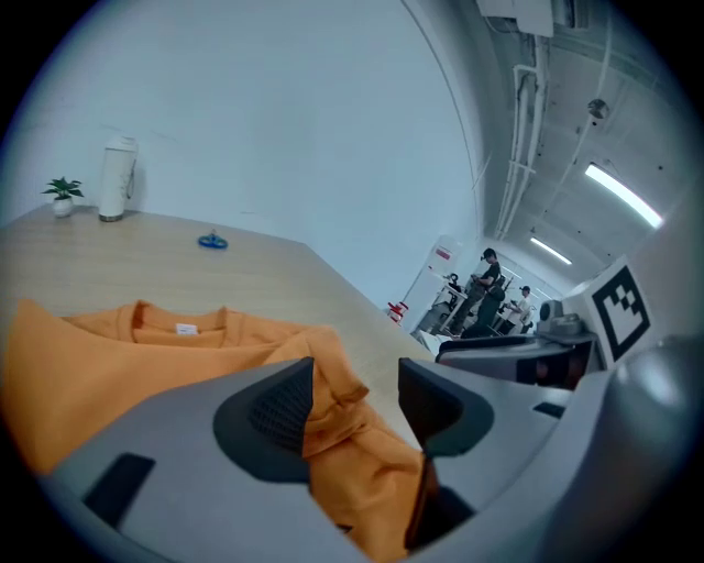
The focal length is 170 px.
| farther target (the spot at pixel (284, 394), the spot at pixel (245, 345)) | the spot at pixel (245, 345) |
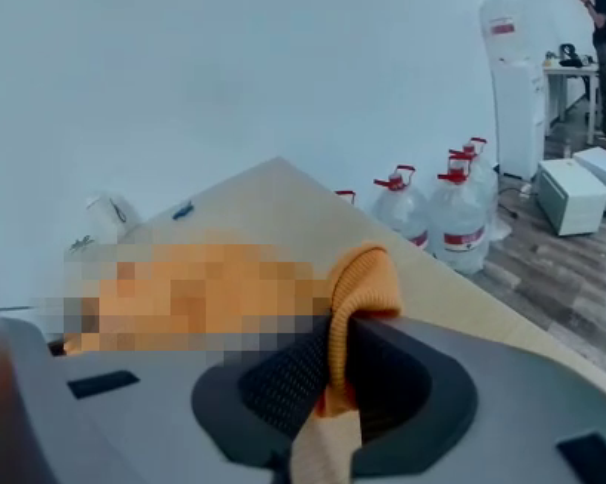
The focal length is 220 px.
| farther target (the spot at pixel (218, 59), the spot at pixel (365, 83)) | the spot at pixel (365, 83) |
